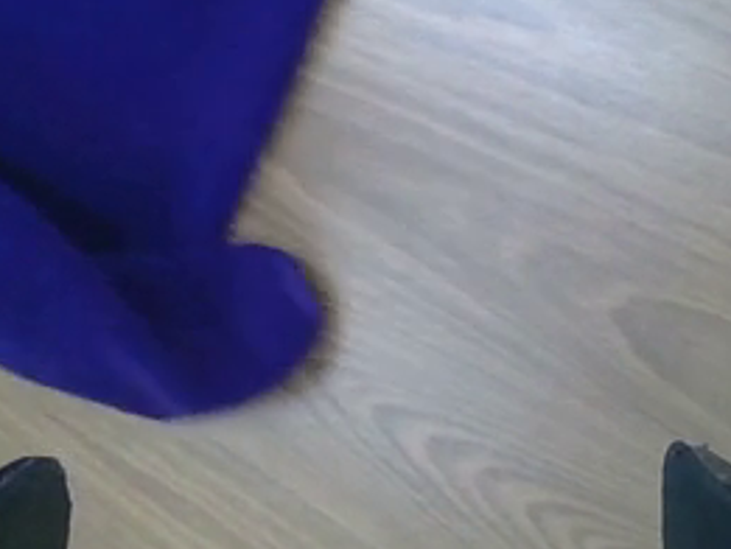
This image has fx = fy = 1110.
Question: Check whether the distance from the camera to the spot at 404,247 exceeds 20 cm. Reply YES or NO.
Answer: YES.

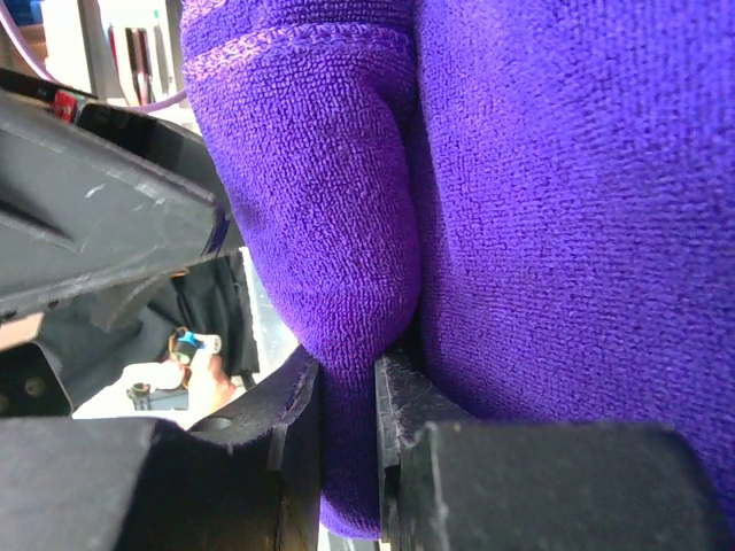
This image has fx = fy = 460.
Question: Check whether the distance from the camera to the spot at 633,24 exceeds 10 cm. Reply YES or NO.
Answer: NO.

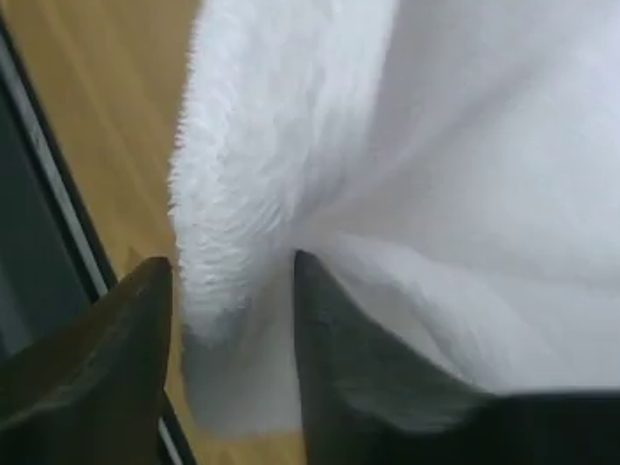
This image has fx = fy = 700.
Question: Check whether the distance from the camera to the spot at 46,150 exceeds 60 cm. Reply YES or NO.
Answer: NO.

